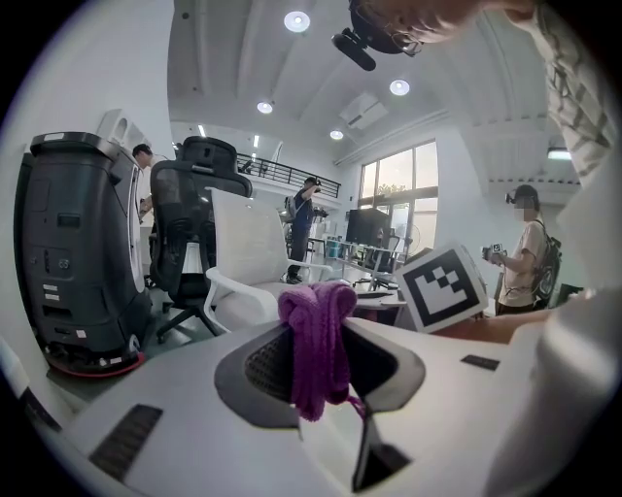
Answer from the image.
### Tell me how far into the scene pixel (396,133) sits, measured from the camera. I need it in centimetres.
364.7cm.

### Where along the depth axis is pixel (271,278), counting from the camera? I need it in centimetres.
83.1cm.

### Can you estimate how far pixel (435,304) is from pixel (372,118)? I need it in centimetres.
602.3cm.

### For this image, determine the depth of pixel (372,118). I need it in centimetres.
379.1cm.

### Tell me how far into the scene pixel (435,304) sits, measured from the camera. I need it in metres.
0.096m.

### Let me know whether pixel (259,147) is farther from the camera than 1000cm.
Nope.

